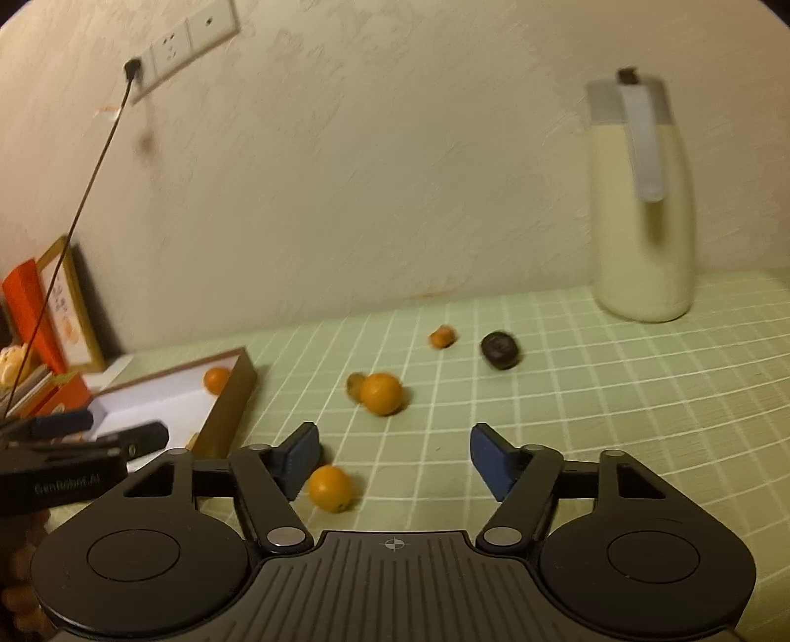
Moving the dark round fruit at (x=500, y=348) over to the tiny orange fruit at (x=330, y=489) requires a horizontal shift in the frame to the left.
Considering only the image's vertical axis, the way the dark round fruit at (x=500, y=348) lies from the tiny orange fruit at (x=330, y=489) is up.
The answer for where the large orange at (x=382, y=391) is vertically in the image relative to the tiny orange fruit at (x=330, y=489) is up.
